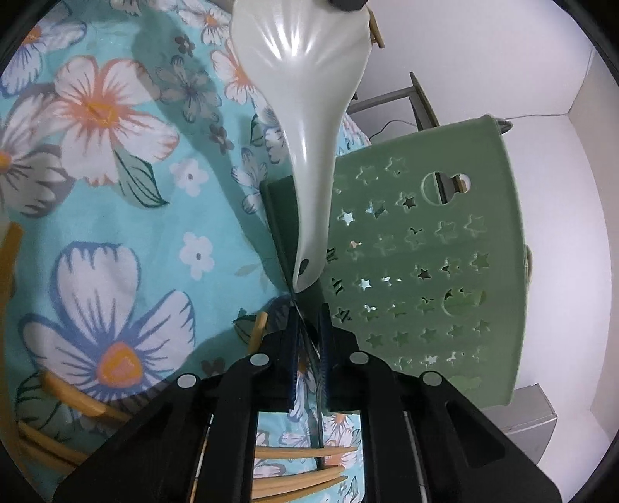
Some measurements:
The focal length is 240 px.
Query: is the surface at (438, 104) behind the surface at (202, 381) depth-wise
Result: Yes
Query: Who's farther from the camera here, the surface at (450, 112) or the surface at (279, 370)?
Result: surface at (450, 112)
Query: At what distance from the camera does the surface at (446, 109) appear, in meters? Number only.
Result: 1.496
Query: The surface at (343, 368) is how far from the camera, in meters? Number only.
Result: 0.077
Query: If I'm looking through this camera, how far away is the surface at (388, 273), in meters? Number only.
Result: 0.110
